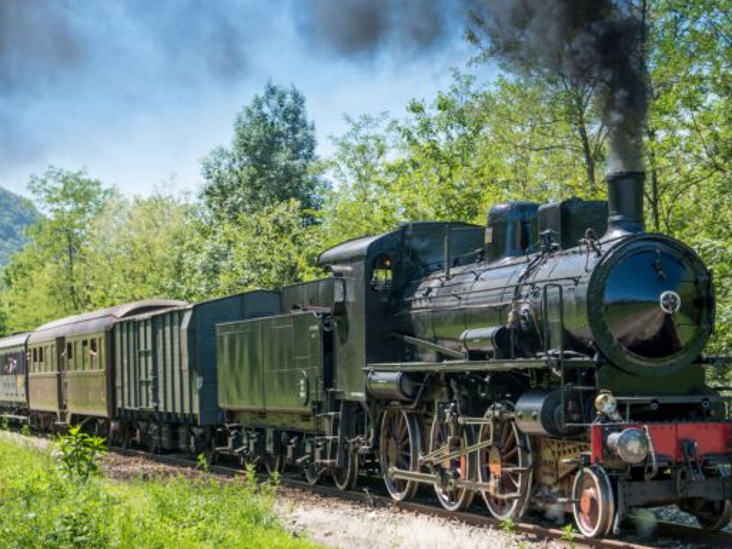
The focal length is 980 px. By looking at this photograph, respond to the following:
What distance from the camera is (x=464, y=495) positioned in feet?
37.3

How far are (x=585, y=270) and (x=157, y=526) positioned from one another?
4935mm

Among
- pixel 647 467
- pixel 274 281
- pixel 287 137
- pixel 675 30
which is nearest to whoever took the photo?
pixel 647 467

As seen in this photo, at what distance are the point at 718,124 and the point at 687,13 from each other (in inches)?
120

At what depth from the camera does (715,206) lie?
17.6 metres

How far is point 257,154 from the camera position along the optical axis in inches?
2325

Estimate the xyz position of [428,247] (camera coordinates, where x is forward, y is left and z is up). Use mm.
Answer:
(13574, -872, 376)

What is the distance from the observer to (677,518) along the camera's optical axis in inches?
442

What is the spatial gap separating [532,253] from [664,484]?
311 cm

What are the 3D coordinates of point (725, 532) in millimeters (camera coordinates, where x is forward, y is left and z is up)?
(9483, -3529, -2535)

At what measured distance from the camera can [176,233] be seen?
48711mm

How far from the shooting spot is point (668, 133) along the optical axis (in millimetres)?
18469

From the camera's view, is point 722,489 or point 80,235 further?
point 80,235

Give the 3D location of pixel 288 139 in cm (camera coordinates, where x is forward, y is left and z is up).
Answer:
(6024, 471, 830)

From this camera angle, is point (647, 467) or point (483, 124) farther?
point (483, 124)

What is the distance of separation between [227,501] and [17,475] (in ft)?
11.0

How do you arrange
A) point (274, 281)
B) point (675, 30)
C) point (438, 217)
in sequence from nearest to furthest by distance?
1. point (675, 30)
2. point (438, 217)
3. point (274, 281)

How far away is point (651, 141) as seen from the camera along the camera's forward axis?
1837 centimetres

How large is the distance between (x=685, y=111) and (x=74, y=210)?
38.1 metres

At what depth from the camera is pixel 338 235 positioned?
91.0 ft

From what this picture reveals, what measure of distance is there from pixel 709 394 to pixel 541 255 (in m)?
2.34

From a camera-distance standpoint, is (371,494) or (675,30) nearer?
(371,494)

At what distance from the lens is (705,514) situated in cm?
1005
